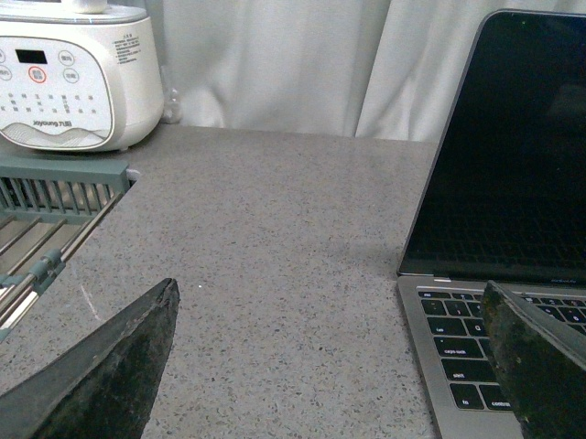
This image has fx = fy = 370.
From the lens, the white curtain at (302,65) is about 0.560 m away.
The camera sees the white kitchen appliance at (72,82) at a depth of 0.434 m.
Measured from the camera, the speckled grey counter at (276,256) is 0.348 m away.
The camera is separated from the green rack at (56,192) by 0.499 m.
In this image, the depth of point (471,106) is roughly 0.223 m.
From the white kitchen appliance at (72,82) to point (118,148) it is 0.104 m.
